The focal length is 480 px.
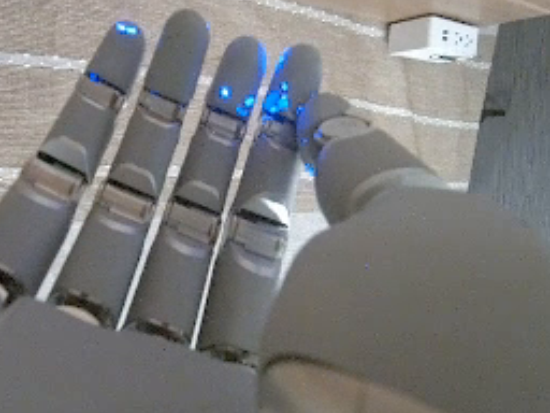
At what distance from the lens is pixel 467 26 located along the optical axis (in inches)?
32.69

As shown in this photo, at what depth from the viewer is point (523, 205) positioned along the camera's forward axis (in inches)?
81.35

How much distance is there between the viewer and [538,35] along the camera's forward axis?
2041 millimetres

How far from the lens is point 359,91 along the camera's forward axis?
810 millimetres

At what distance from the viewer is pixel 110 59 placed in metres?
0.128

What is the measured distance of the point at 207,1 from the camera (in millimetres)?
596
